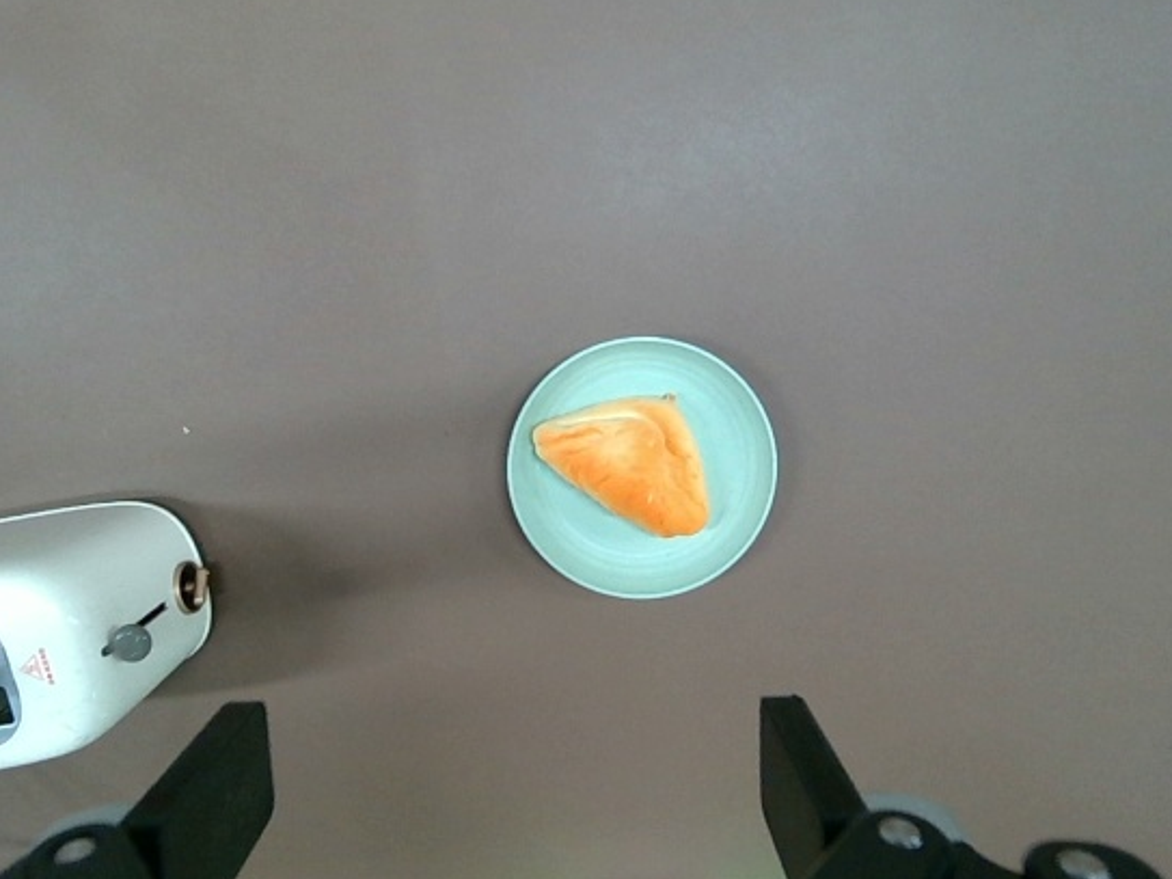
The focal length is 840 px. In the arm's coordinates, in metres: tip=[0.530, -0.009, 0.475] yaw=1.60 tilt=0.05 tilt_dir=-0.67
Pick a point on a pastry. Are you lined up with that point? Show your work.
Pastry: pixel (631, 467)
Where the gripper would land: (585, 371)
Gap right in the picture ≈ 0.033 m
Gap up in the picture ≈ -0.065 m
Picture right, in the arm's axes = (cos(yaw), sin(yaw)) = (cos(1.60), sin(1.60)) = (-0.029, 1.000)
Picture up, in the arm's axes = (-sin(yaw), cos(yaw)) = (-1.000, -0.029)
Move = gap right × picture right + gap up × picture up = 0.033 × (-0.029, 1.000) + (-0.065) × (-1.000, -0.029) = (0.064, 0.035) m
New position = tip + move = (0.530, -0.009) + (0.064, 0.035) = (0.594, 0.026) m
Distance to move = √(0.064² + 0.035²) = 0.073 m
Lined up (within 0.02 m)? 0.073 ≥ 0.02, so no
